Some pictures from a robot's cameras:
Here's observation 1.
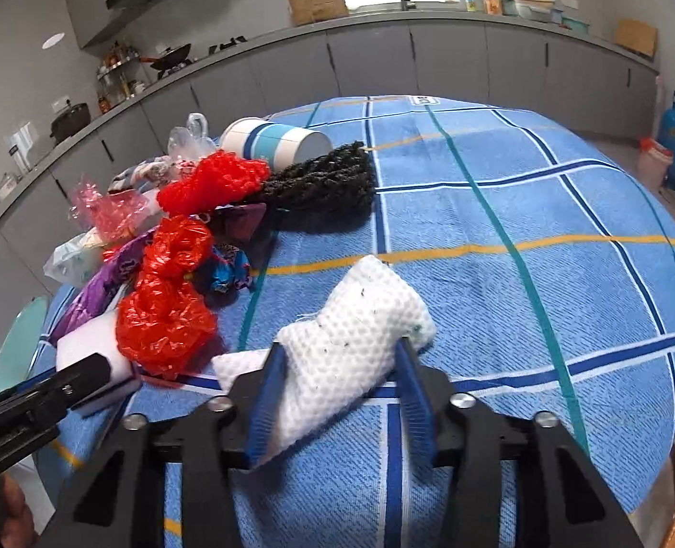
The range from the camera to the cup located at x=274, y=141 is 21cm.
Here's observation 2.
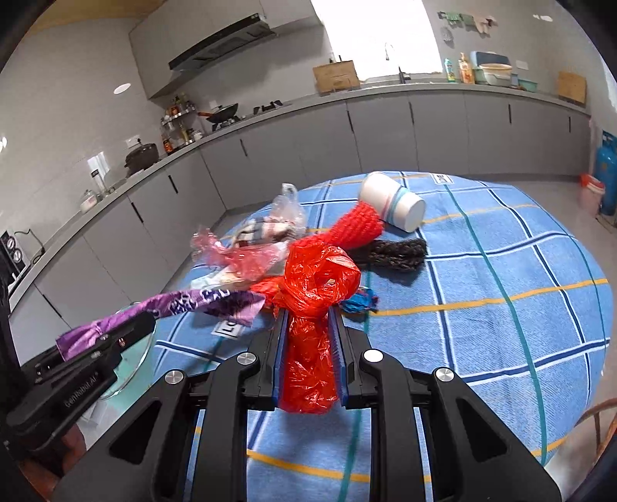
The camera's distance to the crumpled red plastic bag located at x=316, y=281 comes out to 12cm.
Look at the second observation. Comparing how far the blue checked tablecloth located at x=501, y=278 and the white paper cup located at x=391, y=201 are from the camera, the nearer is the blue checked tablecloth.
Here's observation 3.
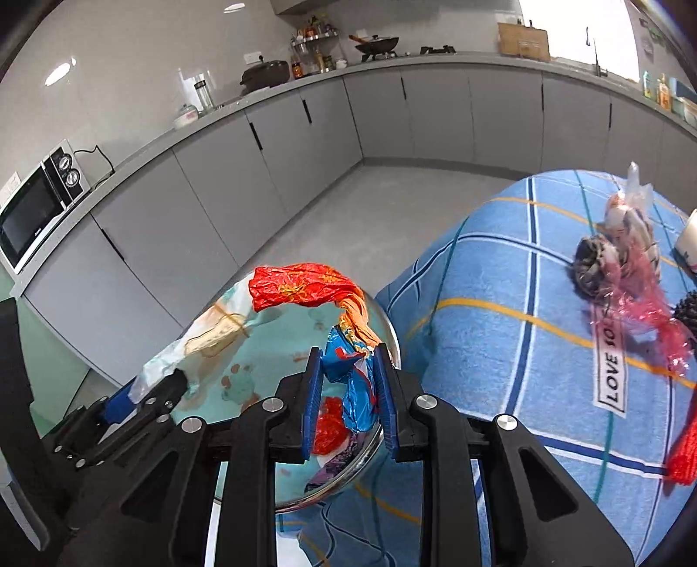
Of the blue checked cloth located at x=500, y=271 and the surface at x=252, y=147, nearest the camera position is the blue checked cloth located at x=500, y=271.
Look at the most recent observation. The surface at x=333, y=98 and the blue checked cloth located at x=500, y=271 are 169cm apart.
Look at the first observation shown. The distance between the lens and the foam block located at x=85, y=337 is 14cm.
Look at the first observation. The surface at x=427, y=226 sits 18cm from the camera.
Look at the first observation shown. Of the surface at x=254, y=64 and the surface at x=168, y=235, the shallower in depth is the surface at x=168, y=235.
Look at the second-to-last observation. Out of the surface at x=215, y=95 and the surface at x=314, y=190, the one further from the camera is the surface at x=215, y=95.
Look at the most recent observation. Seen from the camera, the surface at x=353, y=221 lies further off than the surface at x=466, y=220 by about 114cm.
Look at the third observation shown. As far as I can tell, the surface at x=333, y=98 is 139cm from the camera.
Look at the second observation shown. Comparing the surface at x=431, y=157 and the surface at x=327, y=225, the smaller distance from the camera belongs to the surface at x=327, y=225.
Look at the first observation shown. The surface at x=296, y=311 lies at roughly 16cm from the camera.
